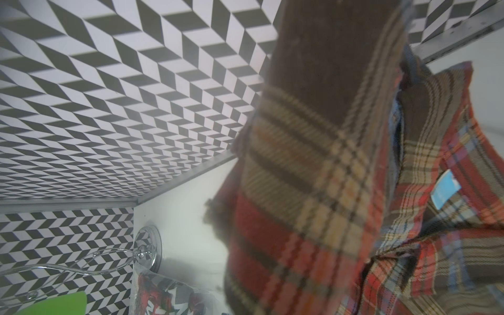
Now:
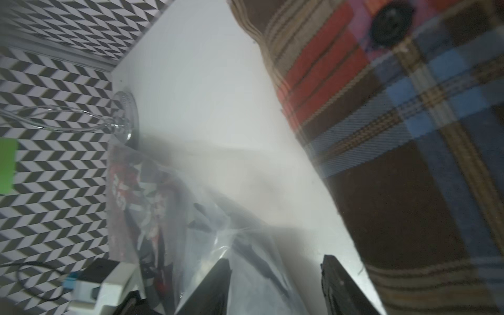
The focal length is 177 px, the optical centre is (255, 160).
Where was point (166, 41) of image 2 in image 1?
[183, 192]
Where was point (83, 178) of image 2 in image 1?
[100, 308]
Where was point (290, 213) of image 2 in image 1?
hidden
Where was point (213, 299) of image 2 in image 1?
on the gripper
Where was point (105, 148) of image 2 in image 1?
[121, 273]
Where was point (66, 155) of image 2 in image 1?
[89, 288]
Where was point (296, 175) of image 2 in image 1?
hidden
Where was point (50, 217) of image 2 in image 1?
out of view
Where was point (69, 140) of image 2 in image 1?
[93, 273]
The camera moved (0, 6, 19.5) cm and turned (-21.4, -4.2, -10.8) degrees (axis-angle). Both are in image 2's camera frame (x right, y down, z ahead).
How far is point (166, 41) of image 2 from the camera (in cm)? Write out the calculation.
Same point in image 1: (183, 192)
Lens distortion: small, but non-square pixels can throw off triangulation
Depth ≈ 32.3 cm
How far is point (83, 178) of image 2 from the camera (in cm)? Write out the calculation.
Same point in image 1: (100, 308)
Lens distortion: small, but non-square pixels can throw off triangulation
Depth ≈ 52.5 cm
